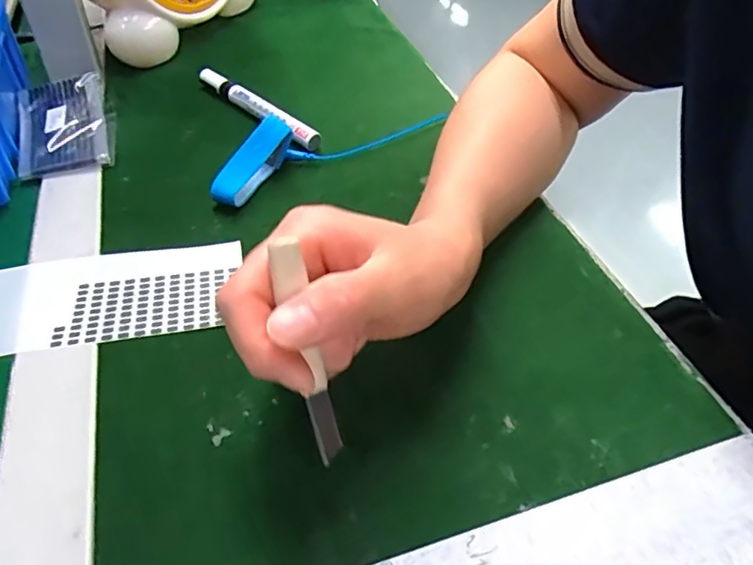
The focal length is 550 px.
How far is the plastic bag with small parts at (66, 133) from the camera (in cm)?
42.0
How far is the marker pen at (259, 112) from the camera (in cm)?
45.2
